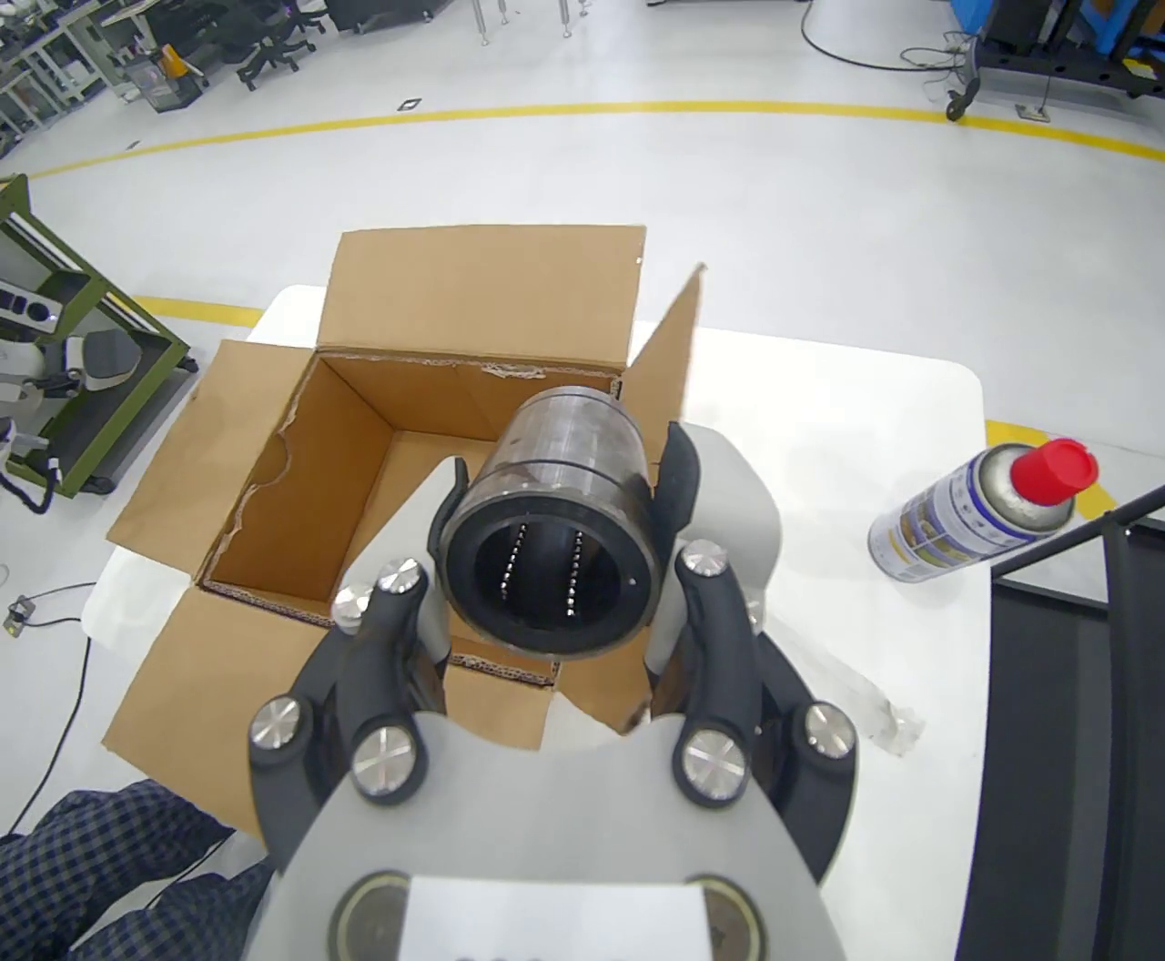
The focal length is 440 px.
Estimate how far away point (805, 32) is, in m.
2.10
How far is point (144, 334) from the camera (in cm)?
144.1
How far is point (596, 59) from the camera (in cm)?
231.1
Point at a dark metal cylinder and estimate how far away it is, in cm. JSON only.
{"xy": [548, 561], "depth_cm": 11.2}
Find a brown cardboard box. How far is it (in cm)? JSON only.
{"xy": [293, 451], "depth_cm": 40.6}
